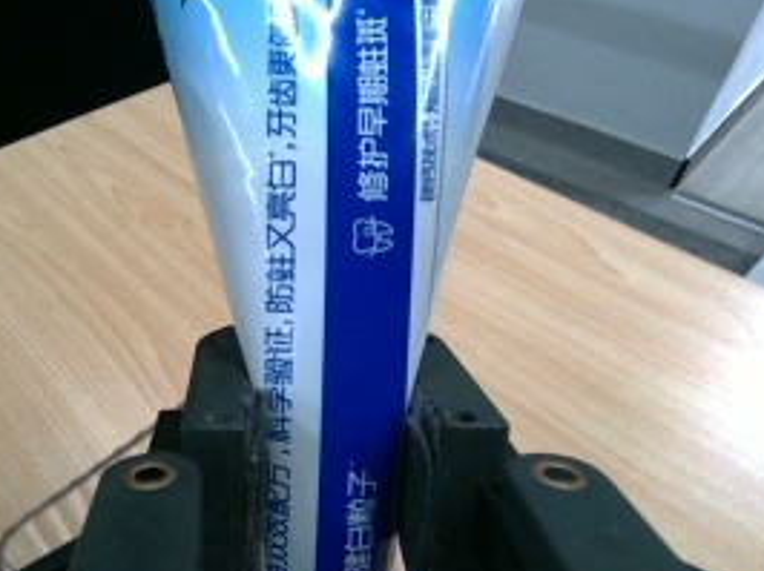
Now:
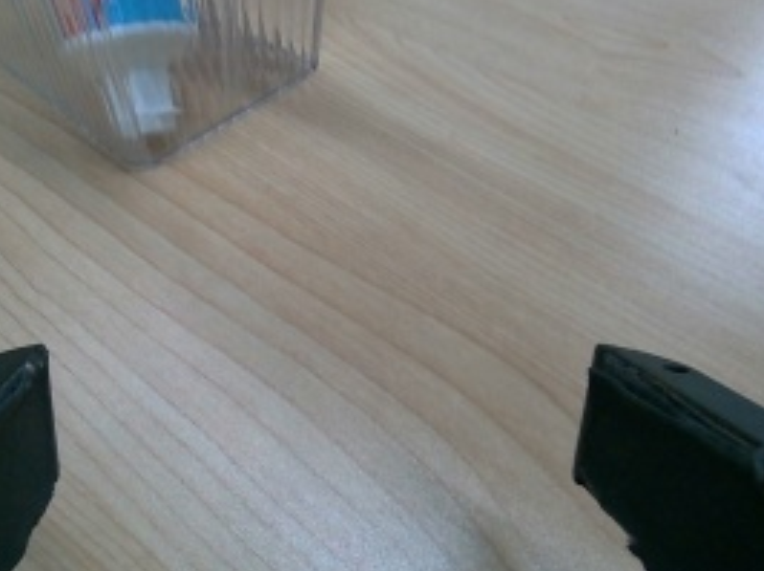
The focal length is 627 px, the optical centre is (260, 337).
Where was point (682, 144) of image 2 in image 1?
out of view
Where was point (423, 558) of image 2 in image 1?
out of view
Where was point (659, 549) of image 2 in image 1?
on the gripper
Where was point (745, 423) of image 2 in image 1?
on the gripper
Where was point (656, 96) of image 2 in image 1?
out of view
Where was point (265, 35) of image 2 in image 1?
out of view
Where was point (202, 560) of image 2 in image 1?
out of view
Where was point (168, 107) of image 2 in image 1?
out of view
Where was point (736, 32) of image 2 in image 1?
out of view
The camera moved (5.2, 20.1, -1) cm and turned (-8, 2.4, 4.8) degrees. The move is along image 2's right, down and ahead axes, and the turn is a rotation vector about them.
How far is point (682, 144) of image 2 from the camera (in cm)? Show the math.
In image 1: out of view, so can't triangulate
Depth by eye ≈ 18.5 cm
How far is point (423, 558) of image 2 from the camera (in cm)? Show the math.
In image 1: out of view, so can't triangulate
Depth by eye ≈ 12.2 cm
